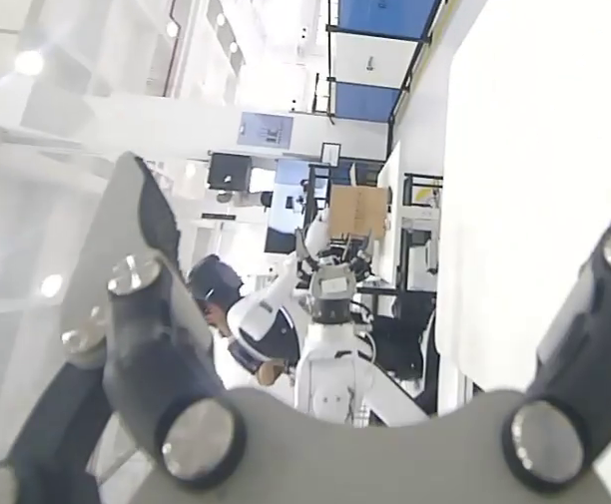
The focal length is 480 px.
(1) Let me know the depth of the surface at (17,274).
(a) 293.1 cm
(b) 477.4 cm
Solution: b
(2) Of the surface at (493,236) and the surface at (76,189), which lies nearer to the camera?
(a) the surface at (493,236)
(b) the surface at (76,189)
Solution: a
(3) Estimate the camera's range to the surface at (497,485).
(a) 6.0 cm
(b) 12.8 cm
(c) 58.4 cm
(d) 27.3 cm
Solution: a
